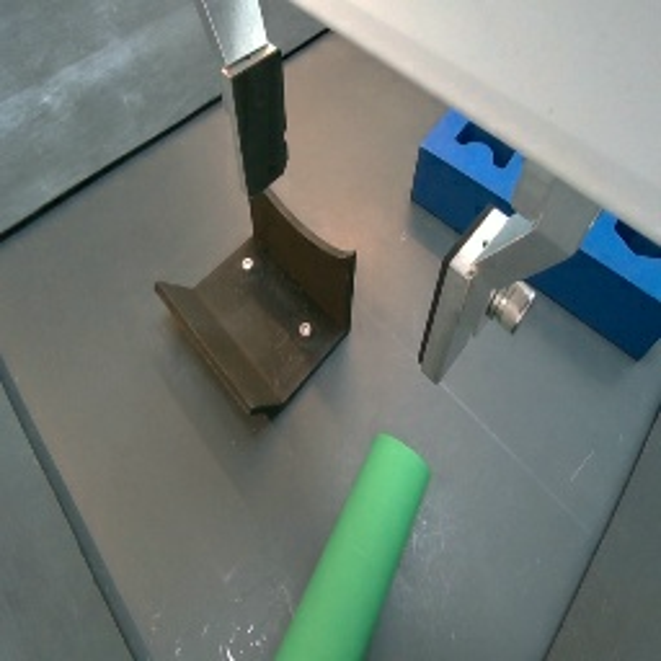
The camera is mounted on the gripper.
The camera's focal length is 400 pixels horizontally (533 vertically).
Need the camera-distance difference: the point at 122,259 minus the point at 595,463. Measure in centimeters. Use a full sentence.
Relative to the camera, the point at 122,259 is deeper than the point at 595,463 by 8.5 cm.

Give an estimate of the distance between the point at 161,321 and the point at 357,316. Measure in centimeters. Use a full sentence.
The point at 161,321 and the point at 357,316 are 17.1 cm apart.

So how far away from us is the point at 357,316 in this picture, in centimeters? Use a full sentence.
Seen from the camera, the point at 357,316 lies at a depth of 35.2 cm.

